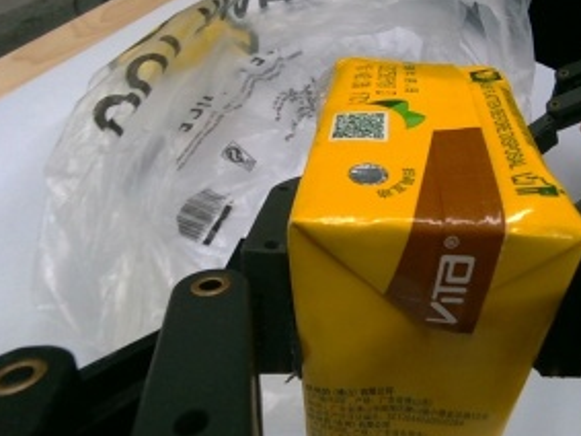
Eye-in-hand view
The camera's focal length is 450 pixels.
1. To reach where the carton seen at (x=436, y=258) sits, must the barcode move closer to the camera or farther from the camera?
closer
2. If the carton seen at (x=436, y=258) stays put, which way does the barcode go to reach it, right or left?
right
3. With an aperture of 0.05 metres, is the gripper wide enough for the barcode? Reply YES or NO.
YES.
